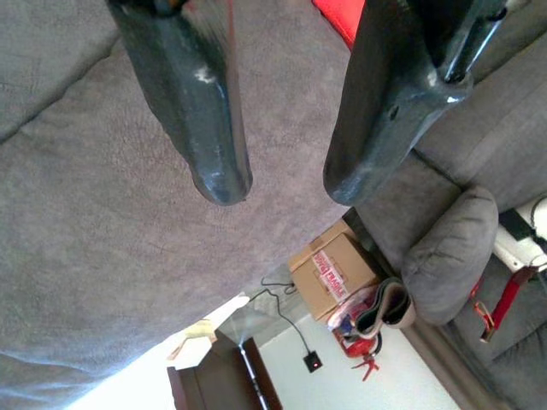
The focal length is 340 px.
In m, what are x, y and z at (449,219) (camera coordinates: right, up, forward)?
(0.405, -0.038, 0.793)

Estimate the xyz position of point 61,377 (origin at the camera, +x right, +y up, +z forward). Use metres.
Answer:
(-0.239, -0.193, 0.372)

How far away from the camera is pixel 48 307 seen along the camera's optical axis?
0.993ft

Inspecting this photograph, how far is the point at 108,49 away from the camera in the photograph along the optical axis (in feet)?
0.93

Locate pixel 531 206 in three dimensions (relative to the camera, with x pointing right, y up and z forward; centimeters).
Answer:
(76.6, -1.0, 101.8)

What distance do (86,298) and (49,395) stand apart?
18.3 centimetres

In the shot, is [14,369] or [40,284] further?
[14,369]

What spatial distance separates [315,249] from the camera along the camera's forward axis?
1.10 m

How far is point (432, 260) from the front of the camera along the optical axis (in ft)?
2.56

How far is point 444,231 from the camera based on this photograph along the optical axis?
0.79m

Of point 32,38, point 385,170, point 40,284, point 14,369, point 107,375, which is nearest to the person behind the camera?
point 385,170

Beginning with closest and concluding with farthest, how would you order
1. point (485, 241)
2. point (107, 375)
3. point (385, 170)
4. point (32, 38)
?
point (385, 170)
point (32, 38)
point (107, 375)
point (485, 241)

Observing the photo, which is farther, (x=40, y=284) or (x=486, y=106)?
(x=486, y=106)

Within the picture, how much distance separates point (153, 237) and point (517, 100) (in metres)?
0.93

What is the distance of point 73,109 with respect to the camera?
0.868 ft

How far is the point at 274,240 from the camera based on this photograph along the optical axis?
33.6cm

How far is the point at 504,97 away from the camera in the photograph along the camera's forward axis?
850 millimetres

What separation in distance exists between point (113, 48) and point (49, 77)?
5.8cm

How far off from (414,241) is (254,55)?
0.71 meters

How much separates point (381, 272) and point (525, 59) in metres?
0.69

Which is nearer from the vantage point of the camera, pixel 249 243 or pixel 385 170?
pixel 385 170

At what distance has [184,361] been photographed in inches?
32.95

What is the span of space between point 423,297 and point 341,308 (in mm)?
246
